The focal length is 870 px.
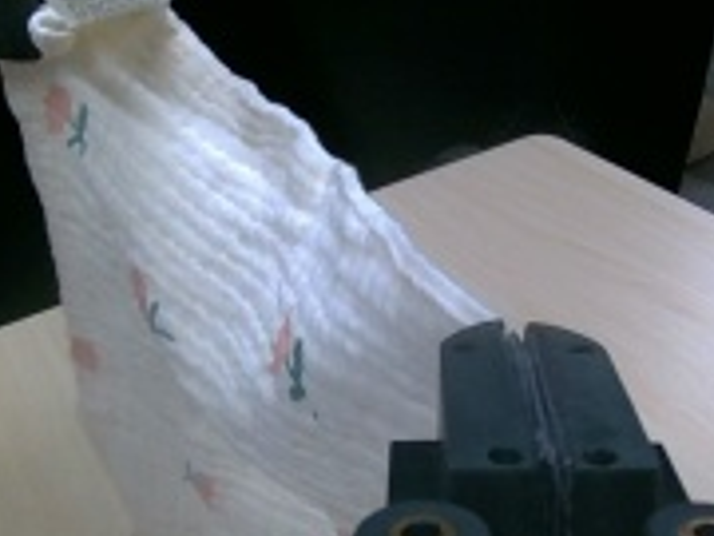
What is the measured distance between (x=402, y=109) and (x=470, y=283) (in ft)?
1.874

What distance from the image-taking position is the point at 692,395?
470 mm

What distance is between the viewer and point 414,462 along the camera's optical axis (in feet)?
0.285

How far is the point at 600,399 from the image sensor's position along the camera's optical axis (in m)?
0.090

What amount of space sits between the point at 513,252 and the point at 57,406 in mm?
320

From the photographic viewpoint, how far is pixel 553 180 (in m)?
0.703

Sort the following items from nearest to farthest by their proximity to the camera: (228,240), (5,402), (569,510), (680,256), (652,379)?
(569,510)
(228,240)
(652,379)
(5,402)
(680,256)

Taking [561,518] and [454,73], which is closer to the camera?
[561,518]

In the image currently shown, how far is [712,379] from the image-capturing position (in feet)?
1.576

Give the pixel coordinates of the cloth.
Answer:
(216, 343)

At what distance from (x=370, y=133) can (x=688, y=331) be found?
65.3cm

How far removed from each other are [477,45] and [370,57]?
0.550 ft

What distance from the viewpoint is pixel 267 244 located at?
0.624ft

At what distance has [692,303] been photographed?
0.543m

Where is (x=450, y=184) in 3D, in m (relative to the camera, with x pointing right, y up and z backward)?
(0.079, 0.068, -0.718)

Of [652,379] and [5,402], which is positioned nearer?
[652,379]

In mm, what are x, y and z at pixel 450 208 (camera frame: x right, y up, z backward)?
(75, 46, -684)

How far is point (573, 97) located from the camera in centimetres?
128.4
